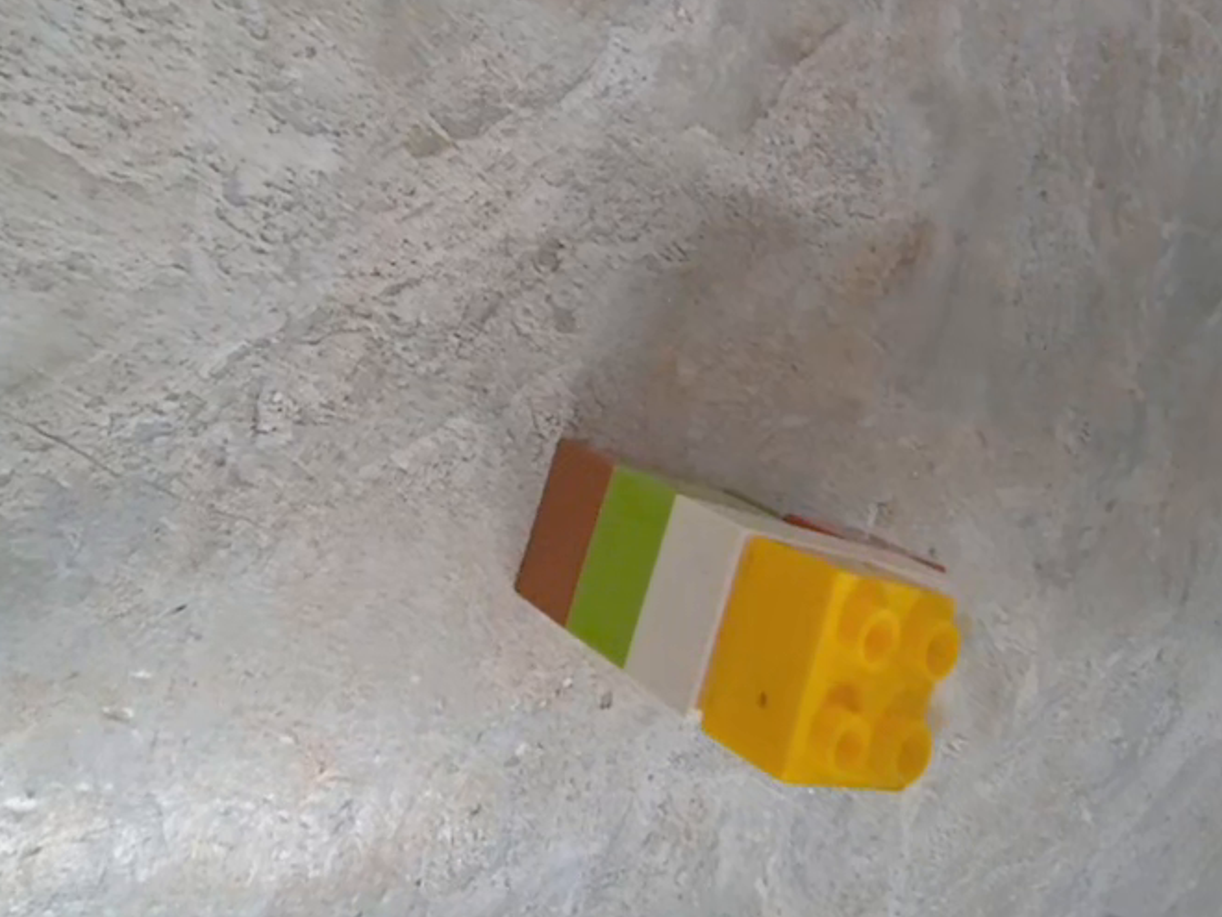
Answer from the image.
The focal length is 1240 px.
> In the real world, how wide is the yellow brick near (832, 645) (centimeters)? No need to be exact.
Approximately 3 cm
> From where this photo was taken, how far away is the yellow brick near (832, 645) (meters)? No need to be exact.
Approximately 0.18 m
